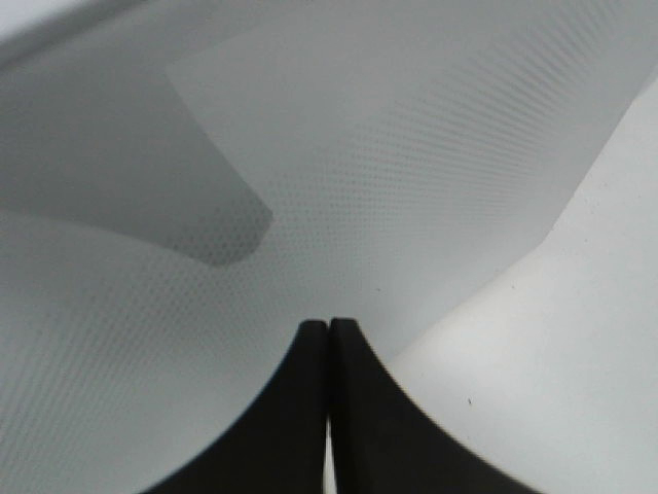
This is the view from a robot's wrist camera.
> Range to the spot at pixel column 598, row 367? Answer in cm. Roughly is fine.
29 centimeters
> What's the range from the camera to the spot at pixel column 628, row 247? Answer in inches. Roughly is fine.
13 inches
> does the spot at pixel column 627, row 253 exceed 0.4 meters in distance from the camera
no
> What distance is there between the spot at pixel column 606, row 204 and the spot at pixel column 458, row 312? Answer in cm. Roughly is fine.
14 centimeters
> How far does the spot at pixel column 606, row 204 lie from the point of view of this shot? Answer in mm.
352 millimeters
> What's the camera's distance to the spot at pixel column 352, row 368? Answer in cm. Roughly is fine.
9 centimeters
